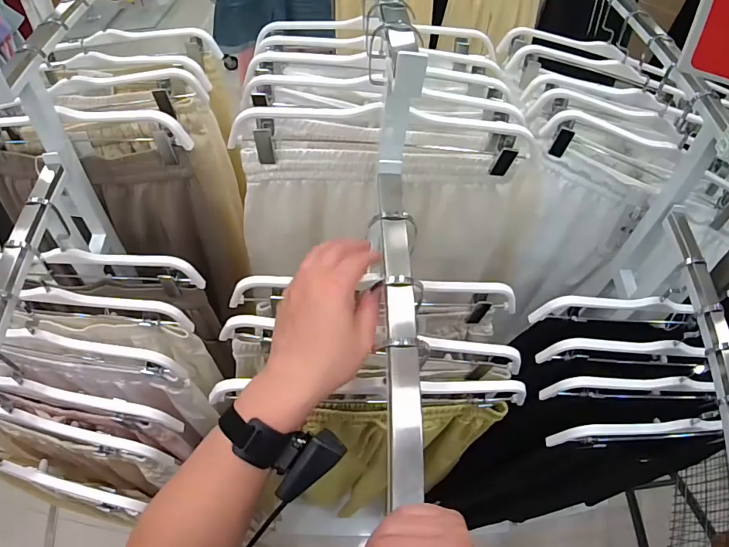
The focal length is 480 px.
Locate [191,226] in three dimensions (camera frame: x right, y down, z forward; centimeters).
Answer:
(-24.2, -6.7, 63.4)

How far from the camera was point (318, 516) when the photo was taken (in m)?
1.376

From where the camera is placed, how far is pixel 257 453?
0.353 meters

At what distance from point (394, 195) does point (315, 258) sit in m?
0.118

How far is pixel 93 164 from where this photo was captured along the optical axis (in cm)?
56.1

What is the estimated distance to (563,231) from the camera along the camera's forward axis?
2.256 ft

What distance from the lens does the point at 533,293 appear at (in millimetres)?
813

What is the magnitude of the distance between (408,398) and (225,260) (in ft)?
1.517

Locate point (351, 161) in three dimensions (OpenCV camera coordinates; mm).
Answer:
(-14, -131, 550)

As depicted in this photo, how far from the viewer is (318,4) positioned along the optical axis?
1.508 metres

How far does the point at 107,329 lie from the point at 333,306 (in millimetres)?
371

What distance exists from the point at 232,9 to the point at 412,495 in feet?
5.668

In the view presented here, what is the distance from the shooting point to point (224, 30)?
1552 millimetres

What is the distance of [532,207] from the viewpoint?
2.210 ft

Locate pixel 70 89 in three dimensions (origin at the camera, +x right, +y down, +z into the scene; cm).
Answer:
(-37.9, -25.1, 50.6)

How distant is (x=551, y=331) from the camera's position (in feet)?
1.891
